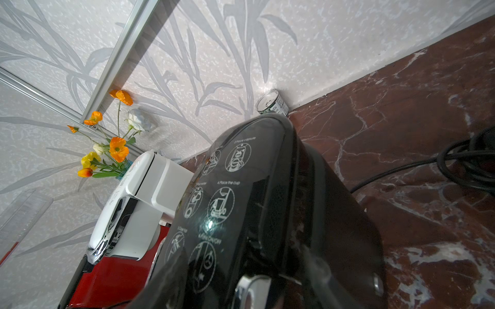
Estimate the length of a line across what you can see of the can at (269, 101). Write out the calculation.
True size ≈ 8.3 cm
Opposite edges: (257, 100), (285, 103)
Apparent size = √((285 − 257)² + (103 − 100)²) = 28 px
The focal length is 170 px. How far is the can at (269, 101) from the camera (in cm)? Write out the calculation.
Distance from the camera = focal length × true size ÷ apparent size = 170 × 8.3 ÷ 28 = 50.4 cm
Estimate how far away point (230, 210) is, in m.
0.106
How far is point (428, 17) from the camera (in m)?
0.326
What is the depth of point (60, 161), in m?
0.684
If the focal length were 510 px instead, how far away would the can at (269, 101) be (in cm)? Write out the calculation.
Distance from the camera = focal length × true size ÷ apparent size = 510 × 8.3 ÷ 28 = 151.2 cm
